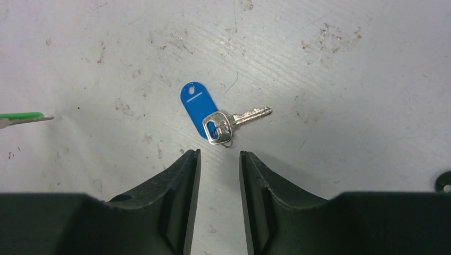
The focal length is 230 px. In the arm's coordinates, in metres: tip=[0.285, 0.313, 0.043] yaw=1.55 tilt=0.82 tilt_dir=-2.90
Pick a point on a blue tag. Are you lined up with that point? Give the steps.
Blue tag: pixel (199, 109)
Where the gripper would land, going straight down: (230, 146)
Gap right in the image: about -0.025 m
Gap up in the image: about 0.029 m
Image right, in the arm's axes = (cos(yaw), sin(yaw)) = (cos(1.55), sin(1.55)) = (0.021, 1.000)
Image up, in the arm's axes = (-sin(yaw), cos(yaw)) = (-1.000, 0.021)
Move = gap right * image right + gap up * image up = -0.025 * (0.021, 1.000) + 0.029 * (-1.000, 0.021) = (-0.030, -0.024) m
New position = tip + move = (0.285, 0.313) + (-0.030, -0.024) = (0.255, 0.289) m
Length of the move = sqrt((-0.030)^2 + (-0.024)^2) = 0.038 m
Lined up (within 0.02 m)? 0.038 >= 0.02, so no
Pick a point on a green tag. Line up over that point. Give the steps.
Green tag: pixel (21, 116)
Where the gripper would land, going straight down: (230, 146)
Gap right in the image: about -0.187 m
Gap up in the image: about 0.022 m
Image right, in the arm's axes = (cos(yaw), sin(yaw)) = (cos(1.55), sin(1.55)) = (0.021, 1.000)
Image up, in the arm's axes = (-sin(yaw), cos(yaw)) = (-1.000, 0.021)
Move = gap right * image right + gap up * image up = -0.187 * (0.021, 1.000) + 0.022 * (-1.000, 0.021) = (-0.026, -0.187) m
New position = tip + move = (0.285, 0.313) + (-0.026, -0.187) = (0.259, 0.126) m
Length of the move = sqrt((-0.026)^2 + (-0.187)^2) = 0.189 m
Lined up before moving (within 0.02 m)? 0.189 >= 0.02, so no
